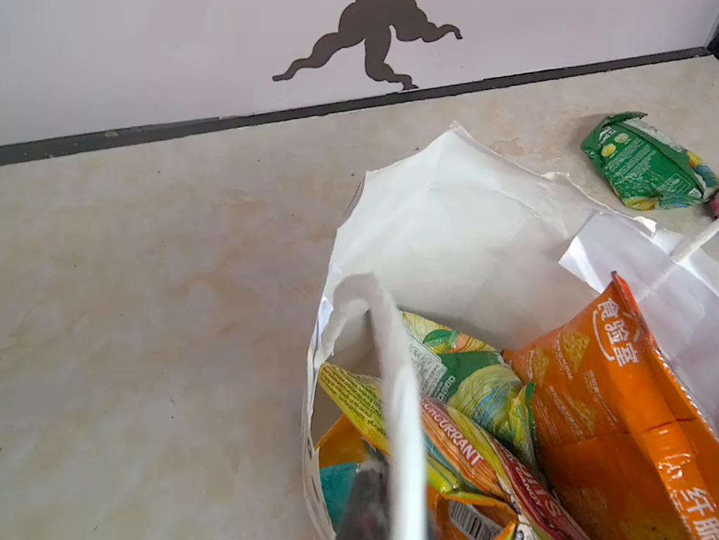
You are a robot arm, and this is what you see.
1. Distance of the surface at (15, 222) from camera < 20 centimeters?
No.
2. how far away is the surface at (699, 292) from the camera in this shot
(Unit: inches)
About 8.2 inches from the camera.
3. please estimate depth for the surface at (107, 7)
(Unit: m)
Maybe 0.469 meters.
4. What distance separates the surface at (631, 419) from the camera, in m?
The camera is 0.209 meters from the surface at (631, 419).
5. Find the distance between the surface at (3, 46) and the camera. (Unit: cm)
Somewhere near 46.8 centimeters.
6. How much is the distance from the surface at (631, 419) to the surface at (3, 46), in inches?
I'd say 22.9 inches.
